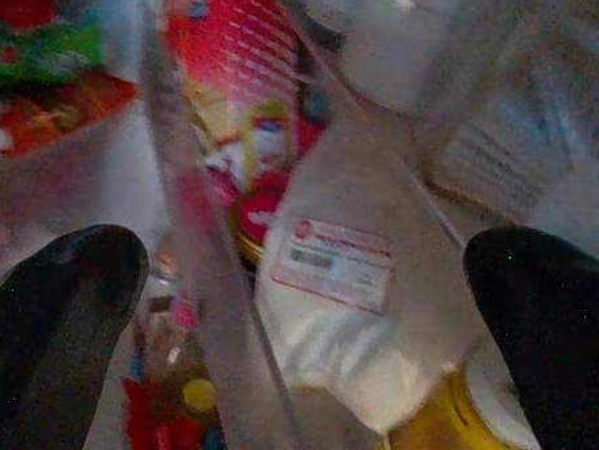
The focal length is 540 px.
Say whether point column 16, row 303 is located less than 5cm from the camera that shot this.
No
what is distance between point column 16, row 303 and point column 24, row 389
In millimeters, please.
About 12mm
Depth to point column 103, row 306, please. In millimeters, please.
About 83mm
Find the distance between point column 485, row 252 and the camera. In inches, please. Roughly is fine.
About 4in
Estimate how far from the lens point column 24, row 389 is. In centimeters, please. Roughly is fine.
About 6cm
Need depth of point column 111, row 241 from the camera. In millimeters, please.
About 89mm
